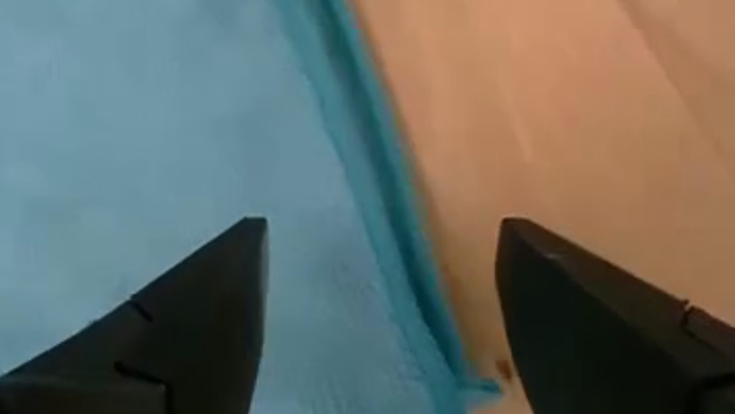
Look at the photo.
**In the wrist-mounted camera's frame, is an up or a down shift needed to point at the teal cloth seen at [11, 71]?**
up

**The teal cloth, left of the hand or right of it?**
left

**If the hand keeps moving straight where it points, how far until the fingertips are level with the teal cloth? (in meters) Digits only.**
0.065

